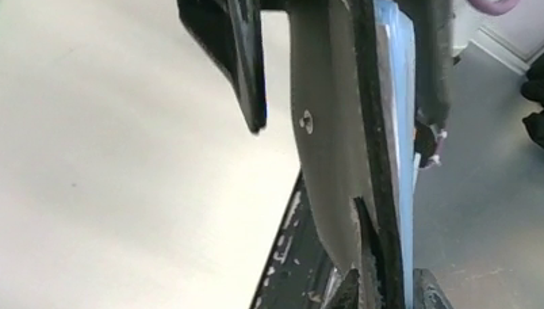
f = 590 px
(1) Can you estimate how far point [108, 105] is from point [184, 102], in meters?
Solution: 0.070
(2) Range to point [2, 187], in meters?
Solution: 0.494
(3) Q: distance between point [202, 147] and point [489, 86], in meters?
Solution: 0.464
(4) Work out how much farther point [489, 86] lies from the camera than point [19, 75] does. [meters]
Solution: 0.280
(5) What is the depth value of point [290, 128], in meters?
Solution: 0.637
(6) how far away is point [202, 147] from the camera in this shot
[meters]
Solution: 0.582
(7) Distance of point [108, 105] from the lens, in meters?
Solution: 0.567
